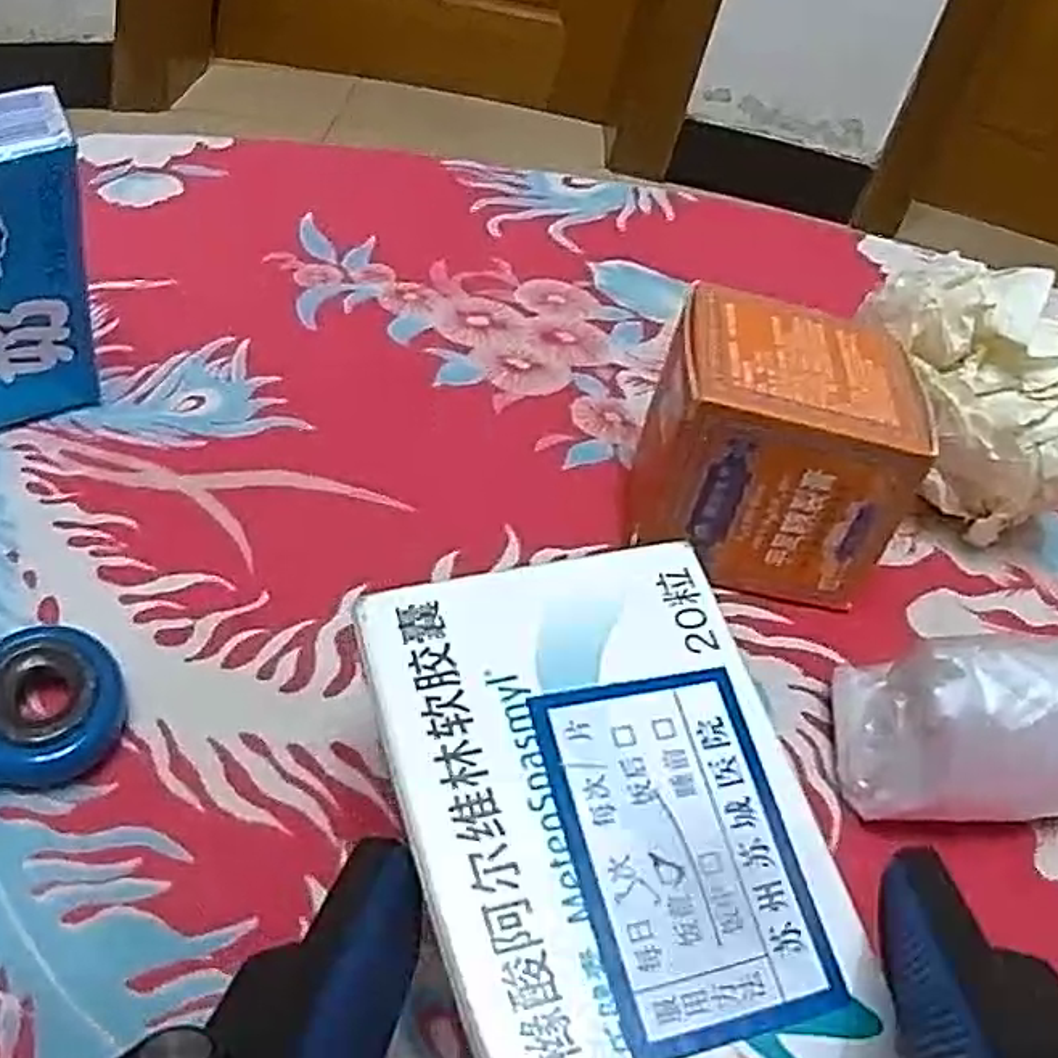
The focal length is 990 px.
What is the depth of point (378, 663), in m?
0.120
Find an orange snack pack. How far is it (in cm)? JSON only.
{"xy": [783, 446], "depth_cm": 17.6}
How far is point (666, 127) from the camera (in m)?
1.520
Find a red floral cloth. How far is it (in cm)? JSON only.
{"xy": [372, 367], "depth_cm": 22.1}
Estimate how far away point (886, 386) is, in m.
0.188
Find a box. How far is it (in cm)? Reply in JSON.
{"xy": [668, 976], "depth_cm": 10.6}
